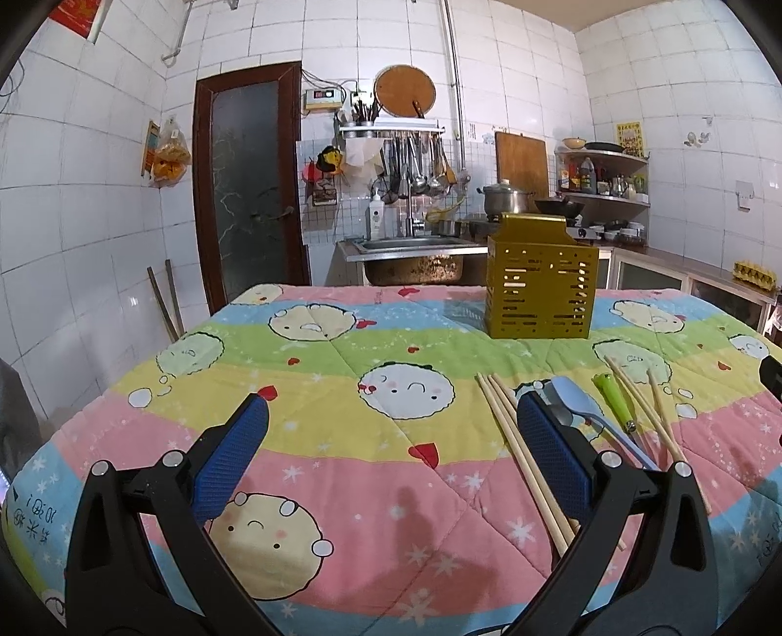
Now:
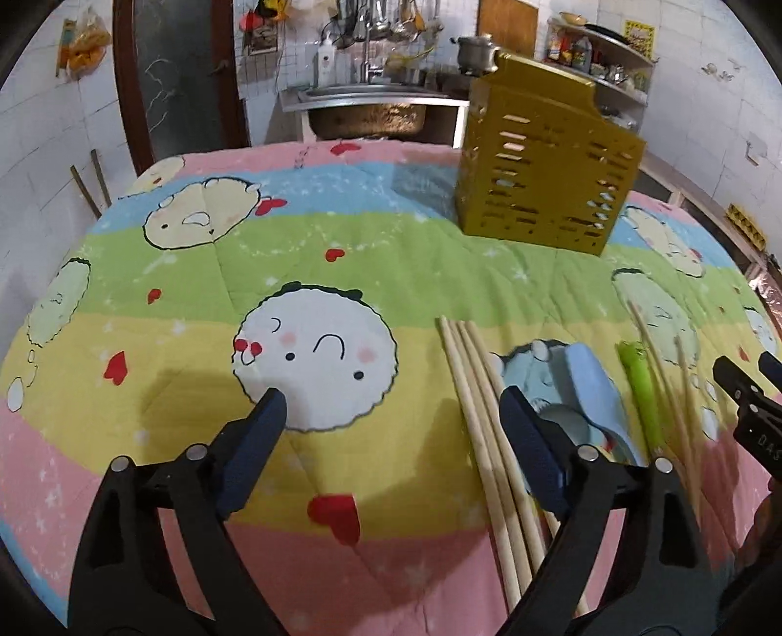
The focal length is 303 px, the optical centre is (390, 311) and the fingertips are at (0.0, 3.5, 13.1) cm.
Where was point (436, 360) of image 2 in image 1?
[476, 392]
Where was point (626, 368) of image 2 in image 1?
[600, 388]
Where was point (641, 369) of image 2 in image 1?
[609, 385]
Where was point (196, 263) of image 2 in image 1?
[321, 349]
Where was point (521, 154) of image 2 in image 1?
[518, 280]
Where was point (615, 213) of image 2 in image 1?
[590, 305]
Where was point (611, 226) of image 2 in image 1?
[589, 315]
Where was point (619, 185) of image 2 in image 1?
[587, 285]
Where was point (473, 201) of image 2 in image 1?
[495, 316]
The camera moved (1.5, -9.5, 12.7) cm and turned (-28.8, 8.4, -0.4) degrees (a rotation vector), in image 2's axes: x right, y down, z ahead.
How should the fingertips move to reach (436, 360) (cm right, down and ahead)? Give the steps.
Same point in image 1: (476, 392)
Lens distortion: small
Corrected for the turn = (476, 392) rotated by (28.8, -8.4, 0.4) degrees = (428, 236)
Parallax in y = 236 − 360 = -124 px
Pixels from centre = 236 − 311 = -75 px
Depth = (focal length × move down − pixels from centre × move ahead) ÷ parallax = (303 × (-9.5) − (-75) × 12.7) ÷ (-124) = (-2878.5 − (-952.5)) ÷ (-124) = -1926 ÷ (-124) = 15.5 cm
Right of the camera = (x − centre x) × depth ÷ focal length = (436 − 390) × 15.5 ÷ 303 = 2.4 cm
Down from the camera = (y − centre y) × depth ÷ focal length = (360 − 311) × 15.5 ÷ 303 = 2.5 cm
From the fingertips = (right, down, depth) − fingertips = (2.4, 2.5, 15.5) − (0.0, 3.5, 13.1) = (2.4, -1.0, 2.4) cm
Between the fingers? no
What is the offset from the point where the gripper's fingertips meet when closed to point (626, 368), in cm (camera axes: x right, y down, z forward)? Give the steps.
Same point in image 1: (600, 388)
Lens distortion: too large to triangulate
Depth ≈ 15.6 cm
Right of the camera ≈ 16.0 cm
Down from the camera ≈ 3.9 cm
From the fingertips = (right, down, depth) − fingertips = (16.0, 3.9, 15.6) − (0.0, 3.5, 13.1) = (16.0, 0.4, 2.5) cm
Between the fingers? no
